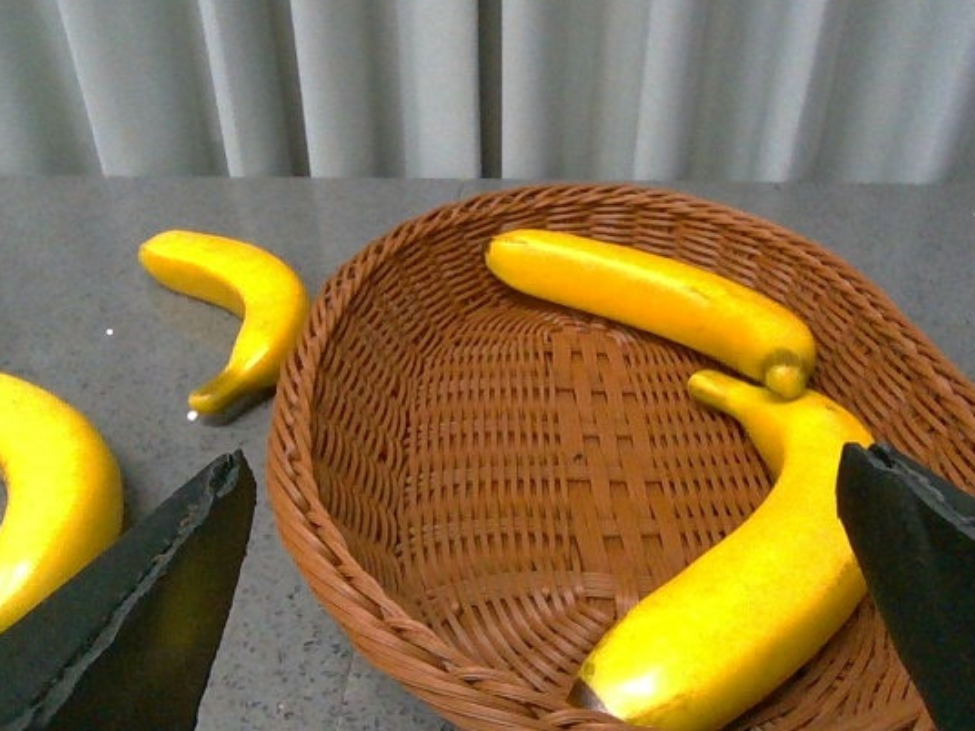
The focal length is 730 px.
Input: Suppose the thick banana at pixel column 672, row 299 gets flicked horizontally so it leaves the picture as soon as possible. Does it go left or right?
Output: right
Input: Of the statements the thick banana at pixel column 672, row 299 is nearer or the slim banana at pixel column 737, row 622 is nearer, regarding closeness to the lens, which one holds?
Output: the slim banana is nearer
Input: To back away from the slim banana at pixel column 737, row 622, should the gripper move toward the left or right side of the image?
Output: left
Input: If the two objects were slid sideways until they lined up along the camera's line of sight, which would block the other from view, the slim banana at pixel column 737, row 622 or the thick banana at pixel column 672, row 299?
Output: the slim banana
